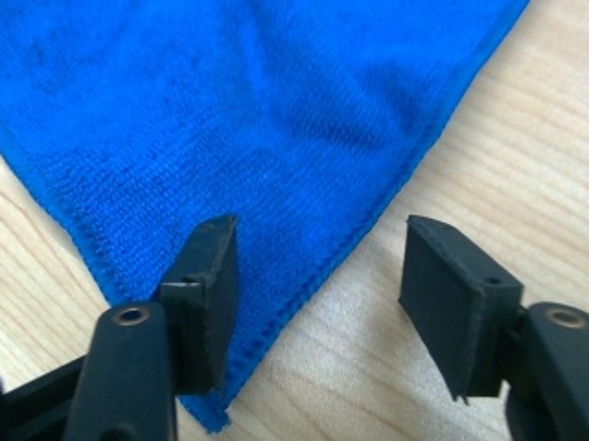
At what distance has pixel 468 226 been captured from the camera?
0.123 m

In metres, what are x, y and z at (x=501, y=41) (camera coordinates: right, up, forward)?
(0.076, 0.066, 0.148)

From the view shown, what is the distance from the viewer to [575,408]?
0.049 meters

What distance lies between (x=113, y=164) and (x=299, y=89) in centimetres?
5.7

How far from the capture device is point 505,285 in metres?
0.067

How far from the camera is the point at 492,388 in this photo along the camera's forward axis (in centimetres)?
7.2

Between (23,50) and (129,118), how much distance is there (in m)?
0.051

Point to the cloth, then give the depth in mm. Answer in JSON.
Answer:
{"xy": [247, 111], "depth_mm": 118}

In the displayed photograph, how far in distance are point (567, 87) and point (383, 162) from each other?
0.288ft

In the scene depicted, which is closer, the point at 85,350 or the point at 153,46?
the point at 85,350

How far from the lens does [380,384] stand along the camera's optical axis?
0.343 ft

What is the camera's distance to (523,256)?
4.71 inches

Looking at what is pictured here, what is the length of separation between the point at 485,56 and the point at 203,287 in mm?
133

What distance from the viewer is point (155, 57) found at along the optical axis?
0.128m

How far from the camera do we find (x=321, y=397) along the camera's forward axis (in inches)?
4.05

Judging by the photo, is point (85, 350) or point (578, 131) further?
point (578, 131)

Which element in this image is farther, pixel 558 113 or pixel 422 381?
pixel 558 113

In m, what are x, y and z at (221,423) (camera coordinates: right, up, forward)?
(-0.017, -0.047, 0.091)
